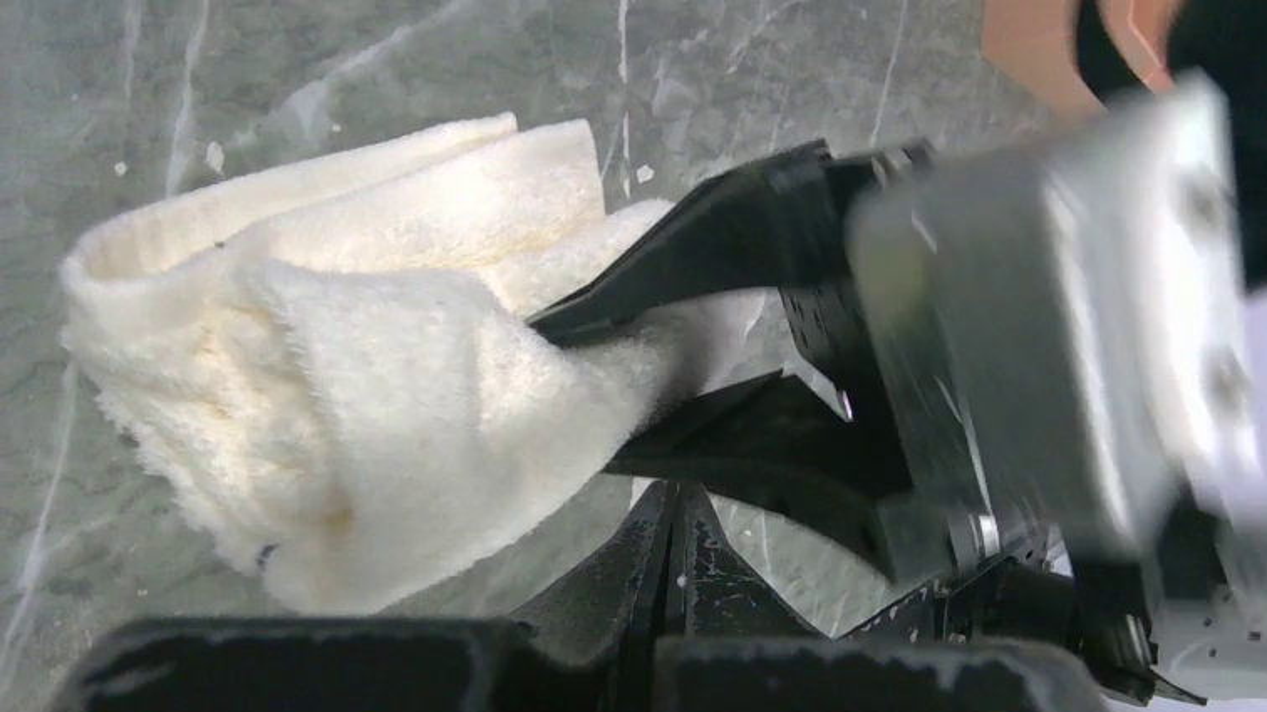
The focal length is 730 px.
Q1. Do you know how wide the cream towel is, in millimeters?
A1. 139 millimeters.

